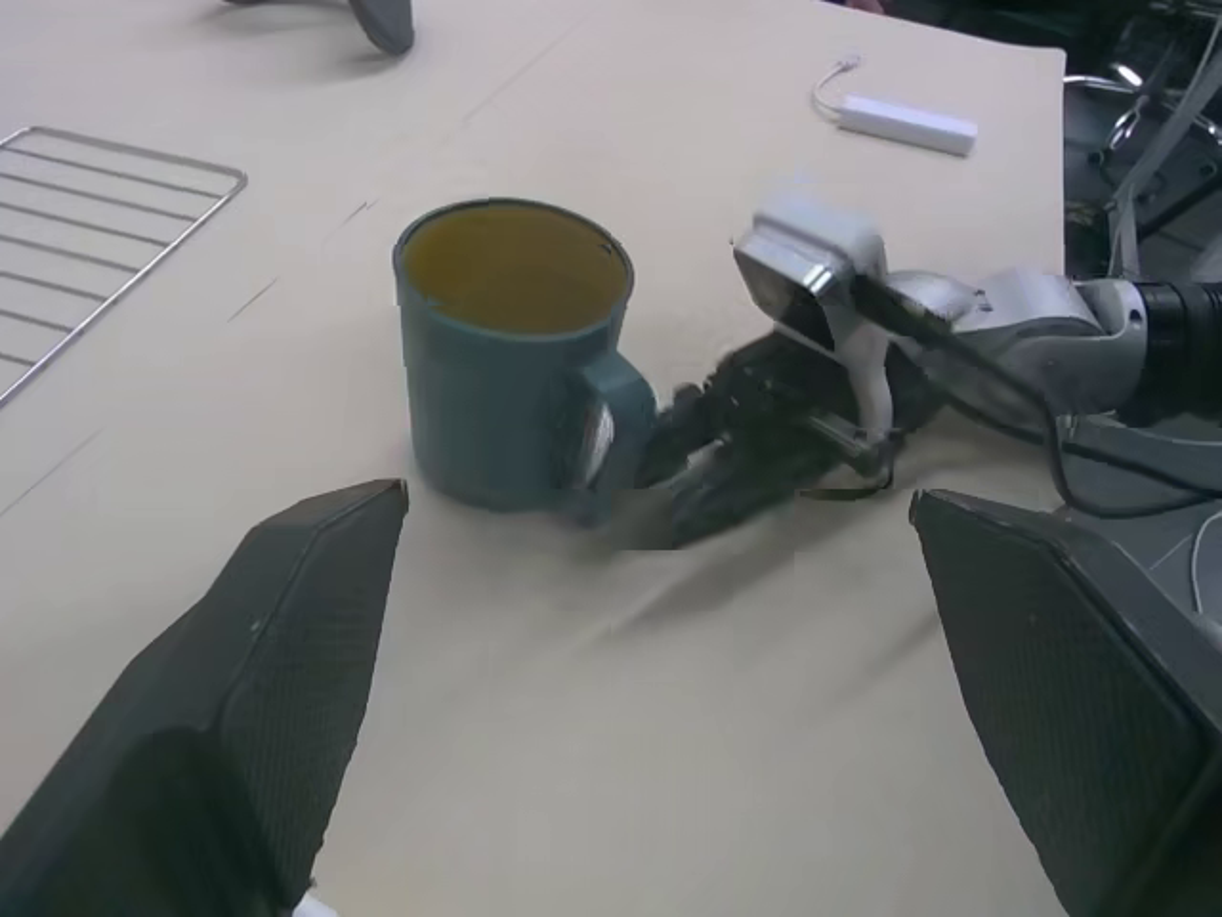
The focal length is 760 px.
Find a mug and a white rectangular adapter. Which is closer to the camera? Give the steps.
Mug: pixel (506, 381), depth ≈ 25.5 cm
White rectangular adapter: pixel (863, 115), depth ≈ 54.8 cm
Comparison: 25.5 < 54.8
Answer: mug
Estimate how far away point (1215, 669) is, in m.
0.06
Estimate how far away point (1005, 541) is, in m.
0.08
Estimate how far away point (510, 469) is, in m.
0.29
